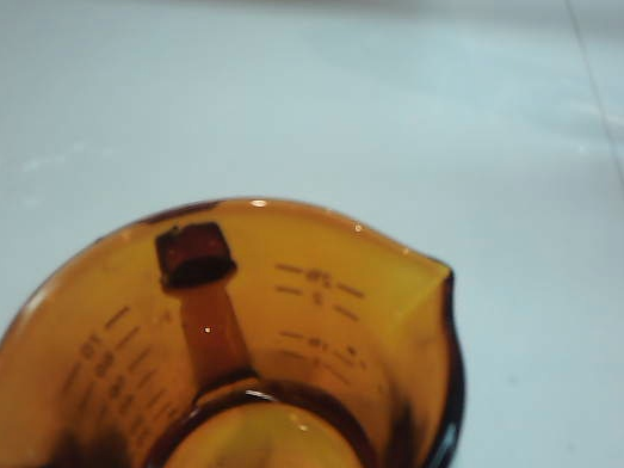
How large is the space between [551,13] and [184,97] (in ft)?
0.83

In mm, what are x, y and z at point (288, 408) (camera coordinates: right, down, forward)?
(-5, 40, 124)

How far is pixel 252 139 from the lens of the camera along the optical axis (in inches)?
10.14

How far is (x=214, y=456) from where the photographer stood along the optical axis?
117mm

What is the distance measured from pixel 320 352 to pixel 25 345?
5.2 cm

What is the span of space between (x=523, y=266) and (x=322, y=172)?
9.1 cm

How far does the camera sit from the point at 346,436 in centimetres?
11.8

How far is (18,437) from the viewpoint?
6.6cm

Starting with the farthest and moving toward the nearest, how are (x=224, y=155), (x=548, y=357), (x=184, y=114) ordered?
1. (x=184, y=114)
2. (x=224, y=155)
3. (x=548, y=357)

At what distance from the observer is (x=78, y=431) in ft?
0.26

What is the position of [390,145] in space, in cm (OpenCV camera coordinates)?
(3.7, -4.2, 25.3)

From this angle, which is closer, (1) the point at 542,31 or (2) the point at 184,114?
(2) the point at 184,114

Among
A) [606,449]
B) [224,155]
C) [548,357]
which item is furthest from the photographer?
[224,155]

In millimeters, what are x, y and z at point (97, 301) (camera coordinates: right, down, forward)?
(-32, 10, 81)

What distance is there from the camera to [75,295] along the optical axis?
3.07 inches

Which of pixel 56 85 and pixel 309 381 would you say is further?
pixel 56 85

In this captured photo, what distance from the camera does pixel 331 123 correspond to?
0.27 m

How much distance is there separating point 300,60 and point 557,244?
0.602 feet

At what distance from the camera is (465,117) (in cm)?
27.0

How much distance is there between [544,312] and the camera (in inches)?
7.14

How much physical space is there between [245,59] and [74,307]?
266 millimetres

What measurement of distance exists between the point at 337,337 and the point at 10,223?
0.556ft

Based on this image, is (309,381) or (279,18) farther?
(279,18)
